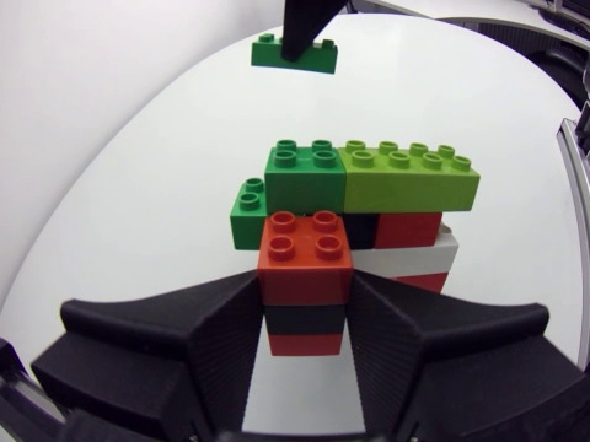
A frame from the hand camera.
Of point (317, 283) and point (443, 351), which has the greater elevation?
Point (443, 351)

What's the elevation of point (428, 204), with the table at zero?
14.4cm

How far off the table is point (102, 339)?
20.8cm

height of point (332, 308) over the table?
14.1cm

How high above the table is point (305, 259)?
15.7cm

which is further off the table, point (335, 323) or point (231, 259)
Point (335, 323)

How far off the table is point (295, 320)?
13.8cm

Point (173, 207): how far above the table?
0.0cm

